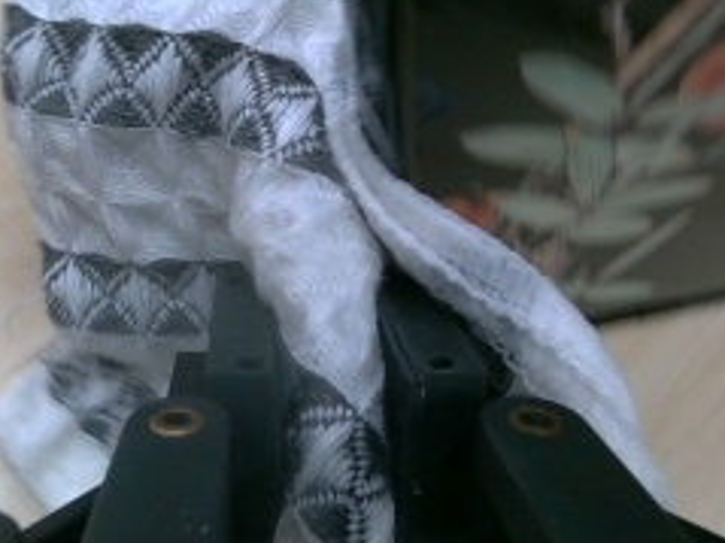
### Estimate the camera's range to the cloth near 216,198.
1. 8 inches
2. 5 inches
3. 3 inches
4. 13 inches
3. 3 inches

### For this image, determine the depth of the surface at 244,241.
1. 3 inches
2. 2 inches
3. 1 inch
1. 3 inches

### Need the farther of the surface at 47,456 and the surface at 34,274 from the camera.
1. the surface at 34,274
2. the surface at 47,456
1. the surface at 34,274

